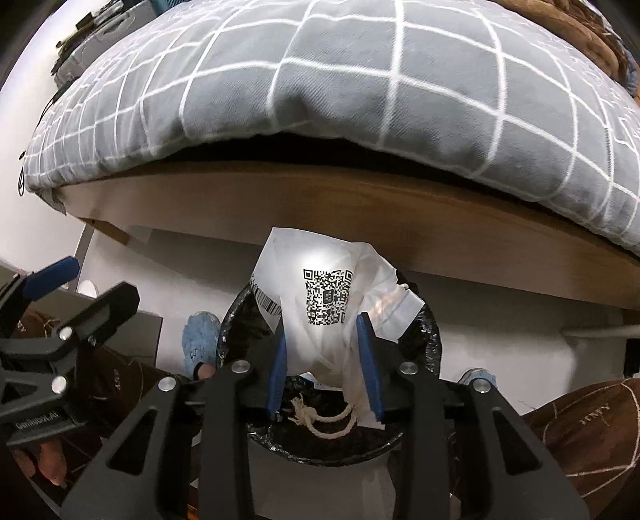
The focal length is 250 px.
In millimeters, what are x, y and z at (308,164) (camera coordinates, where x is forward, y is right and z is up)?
(162, -12, 67)

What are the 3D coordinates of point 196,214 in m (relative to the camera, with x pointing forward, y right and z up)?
(0.267, -0.158, 0.057)

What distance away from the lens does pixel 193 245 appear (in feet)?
2.09

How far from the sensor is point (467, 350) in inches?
18.76

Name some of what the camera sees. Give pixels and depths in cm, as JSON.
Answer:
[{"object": "white bag", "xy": [320, 304], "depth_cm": 11.2}]

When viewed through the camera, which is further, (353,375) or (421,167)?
(421,167)

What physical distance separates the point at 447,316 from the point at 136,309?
1.854ft

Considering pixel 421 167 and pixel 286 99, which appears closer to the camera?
pixel 286 99

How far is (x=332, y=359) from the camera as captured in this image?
106mm

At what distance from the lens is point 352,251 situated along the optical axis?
0.13 meters

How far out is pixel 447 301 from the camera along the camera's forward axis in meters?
0.52

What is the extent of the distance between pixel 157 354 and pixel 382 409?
736 millimetres

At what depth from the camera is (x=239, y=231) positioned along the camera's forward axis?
0.30 metres

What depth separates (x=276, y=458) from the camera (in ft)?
1.47

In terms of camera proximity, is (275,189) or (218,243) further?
(218,243)

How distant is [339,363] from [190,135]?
133 millimetres

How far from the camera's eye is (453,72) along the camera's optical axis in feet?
0.23

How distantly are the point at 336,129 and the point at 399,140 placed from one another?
2.7 centimetres
